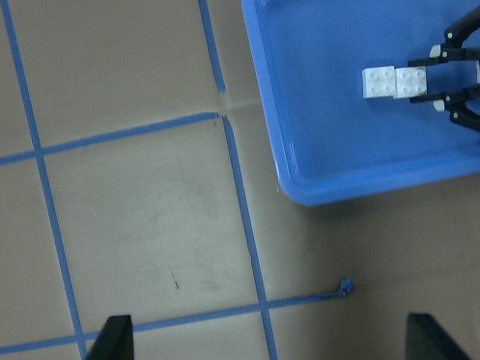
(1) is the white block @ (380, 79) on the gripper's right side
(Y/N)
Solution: Y
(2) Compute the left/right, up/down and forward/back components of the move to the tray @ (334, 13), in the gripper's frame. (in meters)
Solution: The TCP reaches the tray @ (334, 13) after a tool-frame translation of 0.102 meters to the right, 0.187 meters up and 0.385 meters forward.
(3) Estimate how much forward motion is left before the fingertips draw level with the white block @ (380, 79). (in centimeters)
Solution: 35.3 centimeters from the fingertips.
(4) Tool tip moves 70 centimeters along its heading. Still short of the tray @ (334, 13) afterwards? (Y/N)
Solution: N
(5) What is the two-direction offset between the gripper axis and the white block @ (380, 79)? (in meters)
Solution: It's 0.147 meters to the right and 0.109 meters up in the gripper's frame.
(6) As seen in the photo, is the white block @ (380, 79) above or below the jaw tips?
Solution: The white block @ (380, 79) appears above the jaw tips in the photo.
